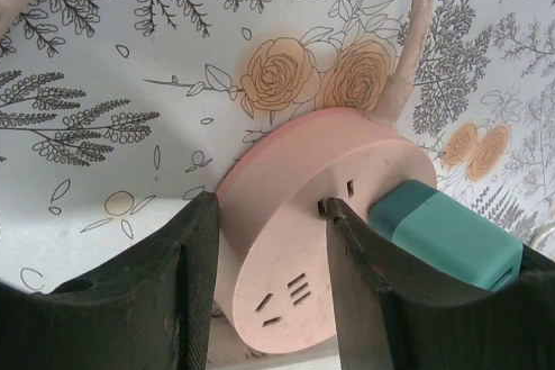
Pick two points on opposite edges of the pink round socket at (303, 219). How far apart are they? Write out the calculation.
True size ≈ 8.6 cm
Edges: (233, 323), (370, 122)
Size in pixels = √((370 − 233)² + (323 − 122)²) = 243 px
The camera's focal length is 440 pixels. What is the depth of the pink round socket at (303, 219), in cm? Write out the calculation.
Distance = focal length × true size ÷ size in pixels = 440 × 8.6 ÷ 243 = 15.6 cm
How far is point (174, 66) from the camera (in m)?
0.126
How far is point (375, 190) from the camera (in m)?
0.161
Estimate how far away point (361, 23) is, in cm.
15.9
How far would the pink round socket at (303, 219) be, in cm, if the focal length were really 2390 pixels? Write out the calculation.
Distance = focal length × true size ÷ size in pixels = 2390 × 8.6 ÷ 243 = 84.6 cm
